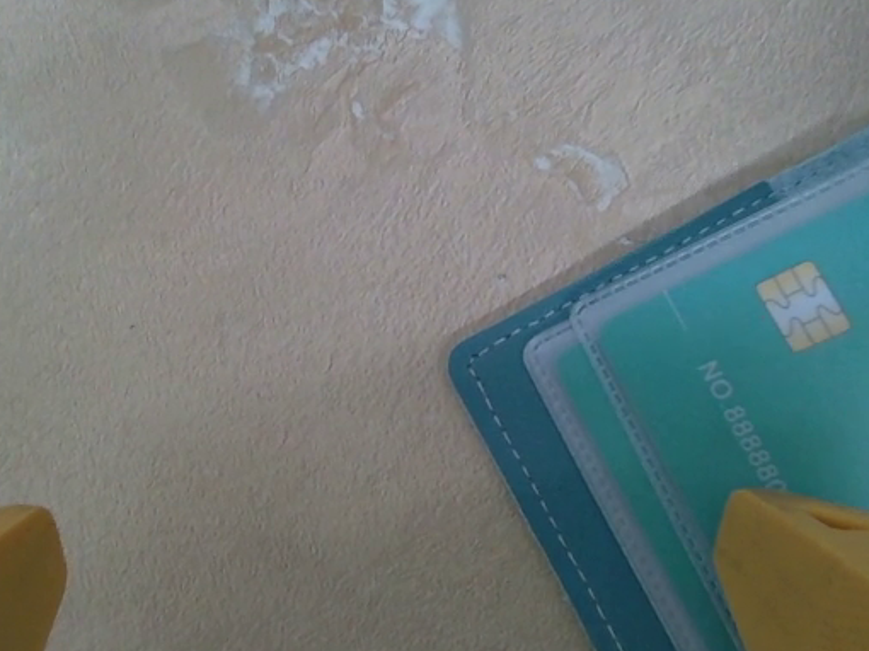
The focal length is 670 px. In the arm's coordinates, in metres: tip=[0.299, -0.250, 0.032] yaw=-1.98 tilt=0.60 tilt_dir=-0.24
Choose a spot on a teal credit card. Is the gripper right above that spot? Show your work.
Teal credit card: at (755, 360)
Spot straight below the gripper: (393, 504)
Gap right in the picture ≈ 0.054 m
Gap up in the picture ≈ 0.023 m
Picture right, in the arm's axes = (cos(yaw), sin(yaw)) = (cos(-1.98), sin(-1.98)) = (-0.398, -0.917)
Picture up, in the arm's axes = (-sin(yaw), cos(yaw)) = (0.917, -0.398)
Move = gap right × picture right + gap up × picture up = 0.054 × (-0.398, -0.917) + 0.023 × (0.917, -0.398) = (0.000, -0.059) m
Target = tip + move = (0.299, -0.250) + (0.000, -0.059) = (0.299, -0.309) m
Length of the move = √(0.000² + (-0.059)²) = 0.059 m
Lined up (within 0.02 m)? 0.059 ≥ 0.02, so no
